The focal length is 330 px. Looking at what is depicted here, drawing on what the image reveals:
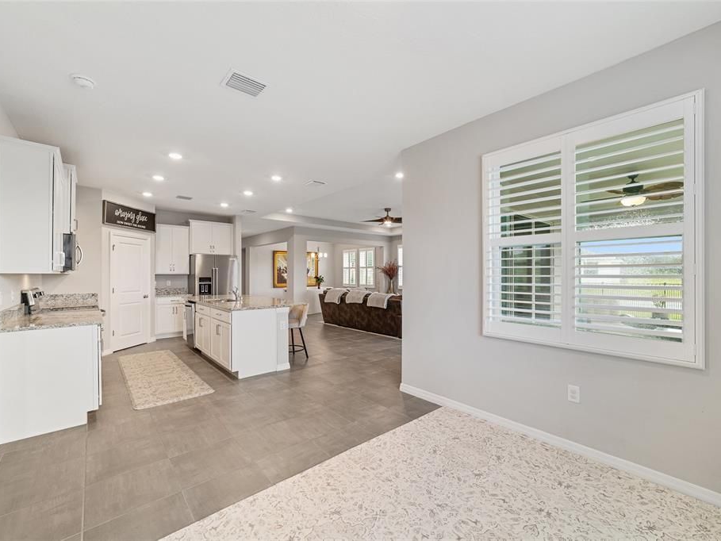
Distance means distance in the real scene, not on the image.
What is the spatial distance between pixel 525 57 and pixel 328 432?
122 inches

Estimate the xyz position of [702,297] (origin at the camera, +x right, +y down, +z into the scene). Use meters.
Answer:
(1.96, 0.15, 1.85)

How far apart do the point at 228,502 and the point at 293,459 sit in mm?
527

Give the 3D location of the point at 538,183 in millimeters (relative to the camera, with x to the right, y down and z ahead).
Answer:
(1426, -693, 2620)

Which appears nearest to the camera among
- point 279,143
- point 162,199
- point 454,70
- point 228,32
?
point 228,32

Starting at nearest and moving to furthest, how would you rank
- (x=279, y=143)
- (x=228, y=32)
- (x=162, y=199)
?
(x=228, y=32), (x=279, y=143), (x=162, y=199)

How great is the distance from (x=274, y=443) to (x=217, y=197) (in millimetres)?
4668

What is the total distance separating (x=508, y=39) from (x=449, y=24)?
397mm

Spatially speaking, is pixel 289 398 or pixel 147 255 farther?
pixel 147 255

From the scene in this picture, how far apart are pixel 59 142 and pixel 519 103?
176 inches

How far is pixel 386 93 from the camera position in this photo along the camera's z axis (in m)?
2.57

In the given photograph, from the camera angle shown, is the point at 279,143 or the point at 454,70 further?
the point at 279,143

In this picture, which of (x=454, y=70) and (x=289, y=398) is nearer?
(x=454, y=70)

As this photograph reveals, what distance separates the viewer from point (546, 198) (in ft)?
8.38

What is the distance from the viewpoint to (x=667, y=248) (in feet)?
6.52

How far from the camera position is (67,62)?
2.23 metres

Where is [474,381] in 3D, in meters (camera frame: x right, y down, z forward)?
(1.05, 1.02, 3.02)

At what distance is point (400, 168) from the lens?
14.4 feet

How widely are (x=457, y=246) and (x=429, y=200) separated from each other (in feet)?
1.99

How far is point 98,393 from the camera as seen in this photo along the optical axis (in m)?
3.14

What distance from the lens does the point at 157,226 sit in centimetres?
695

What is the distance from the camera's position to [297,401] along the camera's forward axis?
349cm

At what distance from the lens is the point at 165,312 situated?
696 centimetres
